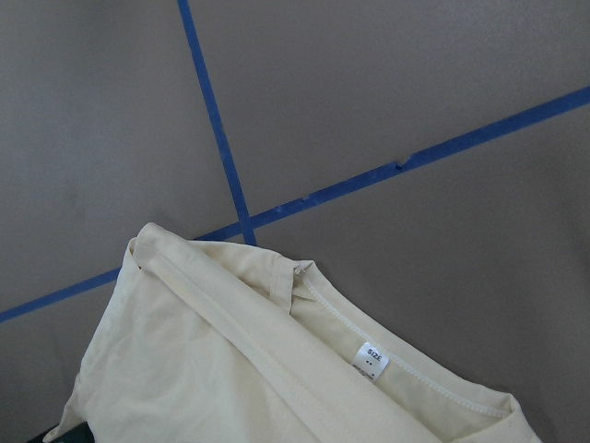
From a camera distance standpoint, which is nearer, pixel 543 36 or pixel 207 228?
pixel 543 36

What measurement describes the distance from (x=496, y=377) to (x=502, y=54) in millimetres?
203

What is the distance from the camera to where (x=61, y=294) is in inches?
16.35

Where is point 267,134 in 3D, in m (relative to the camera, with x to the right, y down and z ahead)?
(-0.022, -0.067, 0.333)

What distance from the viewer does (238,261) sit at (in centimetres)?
33.3

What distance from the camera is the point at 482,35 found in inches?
10.86

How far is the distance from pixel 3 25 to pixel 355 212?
1.521 ft

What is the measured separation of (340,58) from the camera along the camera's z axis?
31.3cm

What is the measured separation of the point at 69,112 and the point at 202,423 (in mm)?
322

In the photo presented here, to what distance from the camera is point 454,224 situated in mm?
278

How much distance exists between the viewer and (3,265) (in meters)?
0.452

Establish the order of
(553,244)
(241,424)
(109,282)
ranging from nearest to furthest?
(553,244), (241,424), (109,282)

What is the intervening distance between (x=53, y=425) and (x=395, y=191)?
390mm

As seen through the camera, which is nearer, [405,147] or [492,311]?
[492,311]

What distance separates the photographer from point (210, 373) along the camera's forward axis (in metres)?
0.339

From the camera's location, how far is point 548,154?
26.0 centimetres

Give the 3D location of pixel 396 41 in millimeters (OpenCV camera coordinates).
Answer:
(70, -124, 297)

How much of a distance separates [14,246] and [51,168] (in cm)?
9.5

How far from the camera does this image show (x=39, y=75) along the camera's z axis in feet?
1.469

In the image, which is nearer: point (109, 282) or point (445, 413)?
point (445, 413)

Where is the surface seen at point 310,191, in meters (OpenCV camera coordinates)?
(0.010, -0.021, 0.317)

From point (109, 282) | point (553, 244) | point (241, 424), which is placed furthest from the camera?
point (109, 282)

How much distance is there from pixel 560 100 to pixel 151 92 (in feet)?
1.052
